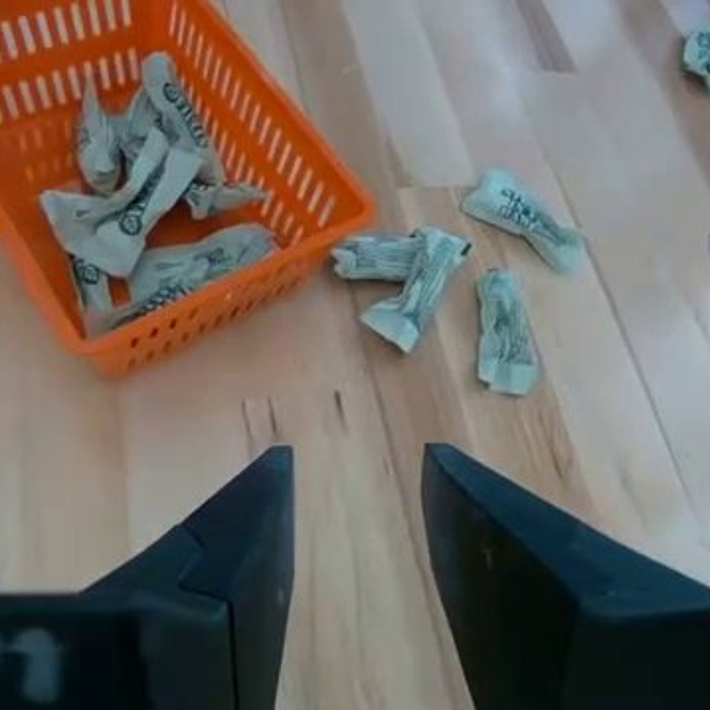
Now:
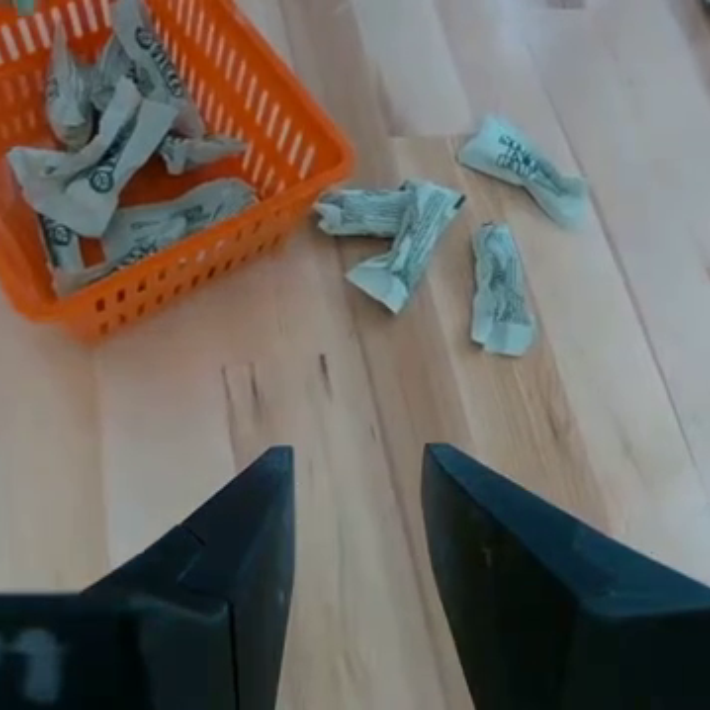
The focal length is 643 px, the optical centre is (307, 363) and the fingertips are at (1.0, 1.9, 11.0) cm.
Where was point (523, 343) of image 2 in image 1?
[527, 382]
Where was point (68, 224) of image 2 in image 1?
[97, 264]
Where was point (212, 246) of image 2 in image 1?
[238, 288]
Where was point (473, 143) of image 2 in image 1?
[476, 194]
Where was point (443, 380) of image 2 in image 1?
[452, 417]
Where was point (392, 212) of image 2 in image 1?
[403, 258]
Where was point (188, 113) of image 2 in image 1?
[211, 162]
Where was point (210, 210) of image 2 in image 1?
[232, 253]
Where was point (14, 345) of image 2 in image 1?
[44, 379]
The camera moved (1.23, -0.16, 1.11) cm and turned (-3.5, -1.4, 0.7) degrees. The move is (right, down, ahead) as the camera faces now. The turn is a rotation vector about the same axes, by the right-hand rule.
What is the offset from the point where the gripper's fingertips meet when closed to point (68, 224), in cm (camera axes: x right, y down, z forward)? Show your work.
In image 1: (97, 264)
Lens distortion: small
With the camera's turn undone = (97, 264) rotated by (3.5, 1.4, -0.7) degrees = (111, 227)
Shift in x = 111 - 68 = 43 px
Pixels from centre = 111 - 307 = -196 px
Depth = (focal length * move right - pixels from centre * move ahead) / shift = (643 * 1.23 - (-196) * 1.11) / 43 = (790.89 - (-217.56)) / 43 = 1008.45 / 43 = 23.5 cm
Right of the camera = (x - centre x) * depth / focal length = (68 - 307) * 23.5 / 643 = -8.7 cm
Down from the camera = (y - centre y) * depth / focal length = (224 - 363) * 23.5 / 643 = -5.1 cm
From the fingertips = (right, down, depth) - fingertips = (-8.7, -5.1, 23.5) - (1.0, 1.9, 11.0) = (-9.7, -7.0, 12.5) cm
Would closing now pinch that exact spot? no
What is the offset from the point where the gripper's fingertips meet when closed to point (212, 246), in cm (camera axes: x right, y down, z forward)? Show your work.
In image 1: (238, 288)
Lens distortion: small
With the camera's turn undone = (238, 288) rotated by (3.5, 1.4, -0.7) degrees = (252, 249)
Shift in x = 252 - 212 = 40 px
Pixels from centre = 252 - 307 = -55 px
Depth = (focal length * move right - pixels from centre * move ahead) / shift = (643 * 1.23 - (-55) * 1.11) / 40 = (790.89 - (-61.05)) / 40 = 851.94 / 40 = 21.3 cm
Right of the camera = (x - centre x) * depth / focal length = (212 - 307) * 21.3 / 643 = -3.1 cm
Down from the camera = (y - centre y) * depth / focal length = (246 - 363) * 21.3 / 643 = -3.9 cm
From the fingertips = (right, down, depth) - fingertips = (-3.1, -3.9, 21.3) - (1.0, 1.9, 11.0) = (-4.1, -5.8, 10.3) cm
Would closing now pinch that exact spot? no
